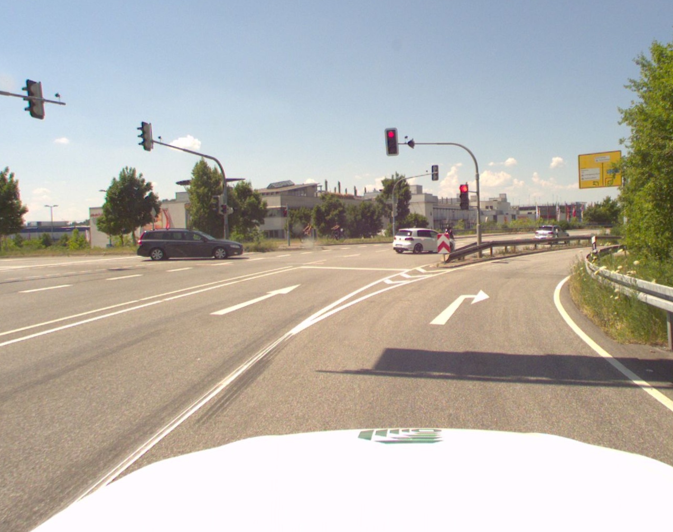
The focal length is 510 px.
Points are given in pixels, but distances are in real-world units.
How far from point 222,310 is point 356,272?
26.8 ft

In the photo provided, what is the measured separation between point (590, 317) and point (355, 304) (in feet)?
14.6

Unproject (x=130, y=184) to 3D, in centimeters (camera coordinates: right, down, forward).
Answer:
(-1997, -807, 5271)

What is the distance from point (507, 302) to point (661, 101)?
6327mm

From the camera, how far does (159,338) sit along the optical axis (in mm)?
7449

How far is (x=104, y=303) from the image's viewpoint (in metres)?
10.9

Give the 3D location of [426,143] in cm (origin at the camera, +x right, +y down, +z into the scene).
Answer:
(459, -611, 2517)

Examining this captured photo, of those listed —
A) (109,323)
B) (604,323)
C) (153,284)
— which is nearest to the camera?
(604,323)

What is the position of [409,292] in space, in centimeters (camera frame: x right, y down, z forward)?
(180, 62, 1221)

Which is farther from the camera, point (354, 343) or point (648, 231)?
point (648, 231)

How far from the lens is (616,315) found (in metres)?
7.73

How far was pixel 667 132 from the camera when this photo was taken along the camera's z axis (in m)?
11.1

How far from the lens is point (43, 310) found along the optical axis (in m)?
10.1

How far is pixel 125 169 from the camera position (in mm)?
52750

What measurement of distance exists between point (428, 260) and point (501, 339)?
16527mm

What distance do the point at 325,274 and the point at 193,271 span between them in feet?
15.8

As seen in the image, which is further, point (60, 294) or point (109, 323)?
point (60, 294)

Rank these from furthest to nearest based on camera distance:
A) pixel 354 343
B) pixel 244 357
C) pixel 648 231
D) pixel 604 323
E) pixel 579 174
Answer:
1. pixel 579 174
2. pixel 648 231
3. pixel 604 323
4. pixel 354 343
5. pixel 244 357

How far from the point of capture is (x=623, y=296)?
7.83 metres

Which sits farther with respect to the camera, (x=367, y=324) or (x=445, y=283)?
(x=445, y=283)

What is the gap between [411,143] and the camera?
82.9 ft

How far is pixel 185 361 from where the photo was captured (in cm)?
615

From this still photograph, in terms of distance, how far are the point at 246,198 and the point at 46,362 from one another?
180ft
